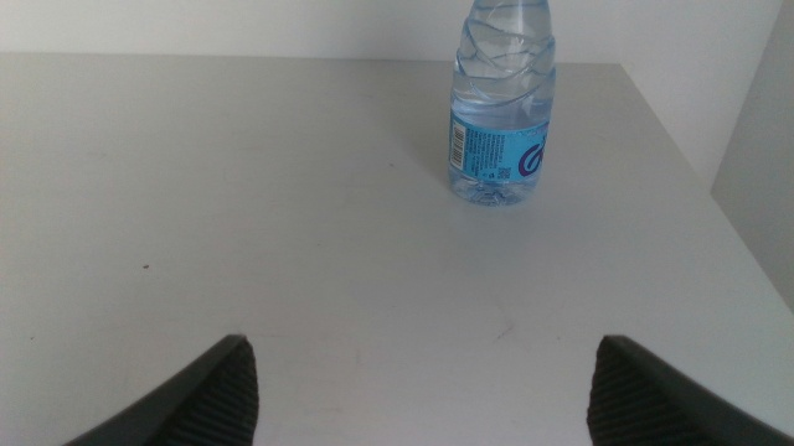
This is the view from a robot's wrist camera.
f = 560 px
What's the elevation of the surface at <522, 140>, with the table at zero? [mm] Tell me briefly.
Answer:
It's 59 mm up.
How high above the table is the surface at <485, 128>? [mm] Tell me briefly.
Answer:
Its height is 67 mm.
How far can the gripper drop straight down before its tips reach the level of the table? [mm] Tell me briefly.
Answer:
The drop is 134 mm.
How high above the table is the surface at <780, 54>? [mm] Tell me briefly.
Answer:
It's 31 mm up.
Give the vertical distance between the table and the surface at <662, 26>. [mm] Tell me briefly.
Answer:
Its height is 46 mm.
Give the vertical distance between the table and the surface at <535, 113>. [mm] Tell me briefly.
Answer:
Its height is 76 mm.
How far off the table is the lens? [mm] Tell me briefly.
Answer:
It's 231 mm up.
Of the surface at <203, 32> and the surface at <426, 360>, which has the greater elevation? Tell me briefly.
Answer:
It's the surface at <203, 32>.
